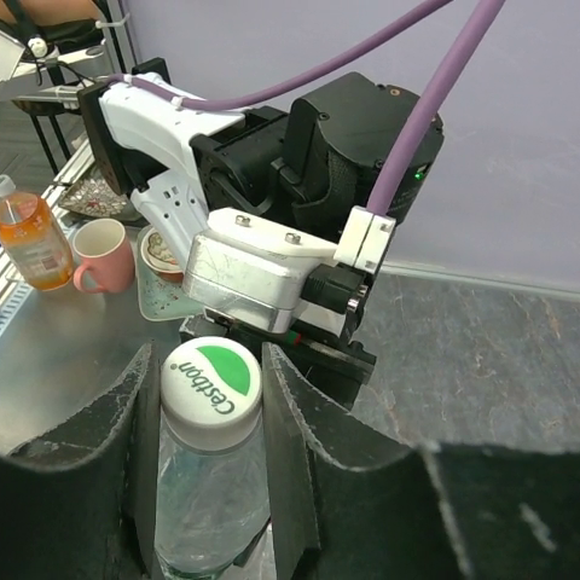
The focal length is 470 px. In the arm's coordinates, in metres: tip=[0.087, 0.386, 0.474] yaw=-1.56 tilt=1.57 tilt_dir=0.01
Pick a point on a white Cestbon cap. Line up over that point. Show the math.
White Cestbon cap: at (212, 375)
Spot straight below the gripper: below the picture
Error right in the picture: about -0.001 m
Error up in the picture: about -0.010 m (measured in the arm's xy plane; from this camera angle, the point appears above the landing spot)
Picture right, in the arm's axes = (cos(yaw), sin(yaw)) = (cos(-1.56), sin(-1.56)) = (0.011, -1.000)
Picture up, in the arm's axes = (-sin(yaw), cos(yaw)) = (1.000, 0.011)
Move = error right * picture right + error up * picture up = -0.001 * (0.011, -1.000) + (-0.010) * (1.000, 0.011) = (-0.010, 0.001) m
Target = tip + move = (0.087, 0.386) + (-0.010, 0.001) = (0.077, 0.387) m
Length of the move = sqrt((-0.010)^2 + 0.001^2) = 0.010 m
Lined up already (within 0.02 m)? 0.010 < 0.02, so yes
